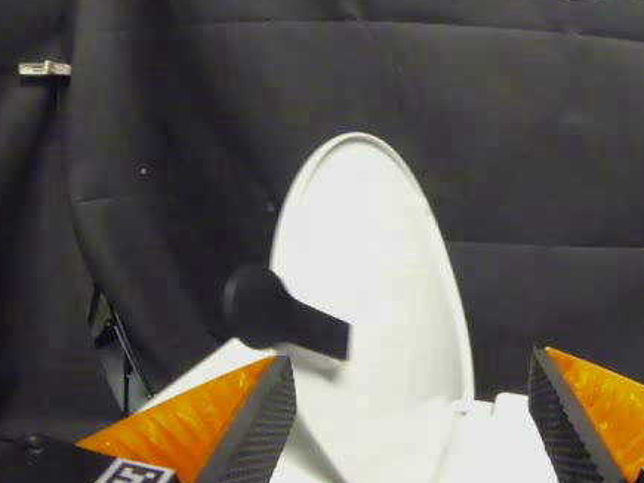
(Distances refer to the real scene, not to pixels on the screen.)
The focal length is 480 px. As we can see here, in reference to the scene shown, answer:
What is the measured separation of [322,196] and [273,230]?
21.83 inches

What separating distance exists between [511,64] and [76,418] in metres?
1.394

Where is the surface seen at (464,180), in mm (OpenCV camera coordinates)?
(227, -111, 748)

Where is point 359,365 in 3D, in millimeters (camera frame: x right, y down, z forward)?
(24, 106, 350)

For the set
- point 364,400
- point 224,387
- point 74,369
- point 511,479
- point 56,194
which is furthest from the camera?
point 74,369

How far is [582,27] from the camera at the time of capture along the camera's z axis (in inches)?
23.42

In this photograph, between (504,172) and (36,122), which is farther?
(36,122)

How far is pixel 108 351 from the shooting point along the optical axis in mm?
1155

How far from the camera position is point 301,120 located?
789 millimetres

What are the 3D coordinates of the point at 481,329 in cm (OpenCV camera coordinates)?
(28.2, 19.2, 84.2)

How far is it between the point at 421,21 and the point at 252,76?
1.002ft

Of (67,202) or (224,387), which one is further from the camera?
(67,202)

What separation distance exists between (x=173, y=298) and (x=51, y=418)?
61.9cm

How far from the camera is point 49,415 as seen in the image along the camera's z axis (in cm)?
111.0

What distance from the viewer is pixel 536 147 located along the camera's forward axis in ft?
2.271

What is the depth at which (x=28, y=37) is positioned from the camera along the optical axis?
758 mm

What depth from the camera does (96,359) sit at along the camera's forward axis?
1082 millimetres

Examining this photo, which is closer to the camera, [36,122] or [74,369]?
[36,122]

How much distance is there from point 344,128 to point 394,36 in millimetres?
191

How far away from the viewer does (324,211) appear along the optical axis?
0.345 m

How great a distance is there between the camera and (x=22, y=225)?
903mm

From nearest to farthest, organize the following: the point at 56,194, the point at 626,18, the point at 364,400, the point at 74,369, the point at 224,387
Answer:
the point at 224,387 < the point at 364,400 < the point at 626,18 < the point at 56,194 < the point at 74,369

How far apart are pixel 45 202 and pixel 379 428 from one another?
2.922 ft
